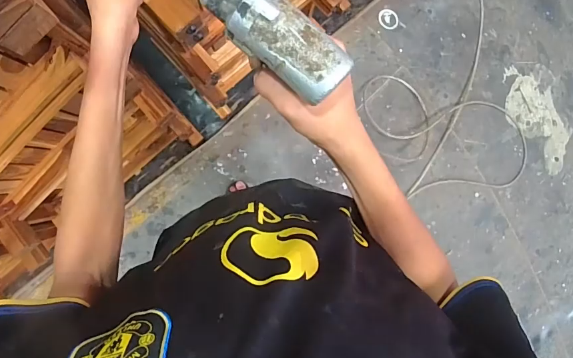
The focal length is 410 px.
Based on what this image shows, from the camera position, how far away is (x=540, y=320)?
1595 mm

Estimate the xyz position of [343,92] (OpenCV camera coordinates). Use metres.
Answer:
(0.048, -0.069, 0.327)

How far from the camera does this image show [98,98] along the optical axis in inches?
13.67

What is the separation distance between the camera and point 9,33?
245 mm

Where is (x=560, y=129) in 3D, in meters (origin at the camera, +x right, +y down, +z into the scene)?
(1.268, -0.208, 1.540)

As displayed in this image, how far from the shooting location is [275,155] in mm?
1434

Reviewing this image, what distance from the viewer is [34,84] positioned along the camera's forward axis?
1.621 ft

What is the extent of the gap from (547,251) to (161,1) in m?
1.813

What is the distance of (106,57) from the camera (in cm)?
34.3

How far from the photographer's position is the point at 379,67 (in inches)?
57.39

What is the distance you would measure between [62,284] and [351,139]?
28.6 cm

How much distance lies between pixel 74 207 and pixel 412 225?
0.320 metres

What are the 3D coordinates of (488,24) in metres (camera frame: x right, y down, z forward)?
(0.884, -0.618, 1.488)

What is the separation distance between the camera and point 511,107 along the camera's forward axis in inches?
59.63

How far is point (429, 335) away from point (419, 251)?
0.144m

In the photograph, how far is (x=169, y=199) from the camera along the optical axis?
55.30 inches
